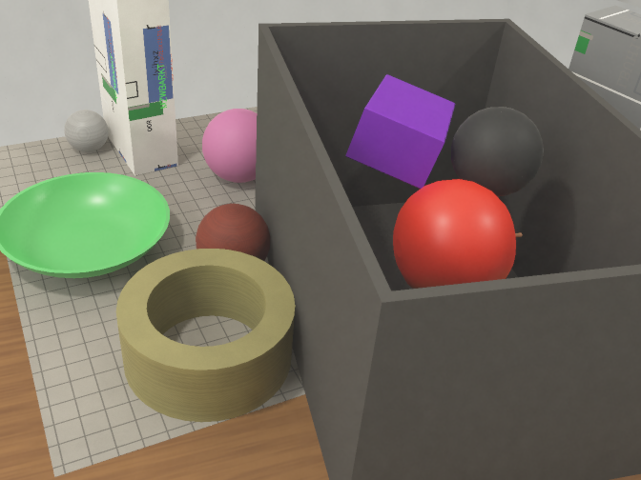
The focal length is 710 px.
Prompt: Depth estimate for pixel (415, 371), please.
Response: About 31.9 centimeters

Prompt: In terms of distance from the camera, does the box at (402, 131) exceed the ball at (235, 230)? Yes or no?
Response: No

Prompt: Along the viewing direction, how far away is pixel (539, 69)?
Response: About 51.2 centimeters

Prompt: Of the two, pixel (33, 220) and pixel (291, 266), which one is farther back?
Response: Pixel (33, 220)

Prompt: How far from the camera would you say pixel (471, 169) is?
Response: About 43.3 centimeters

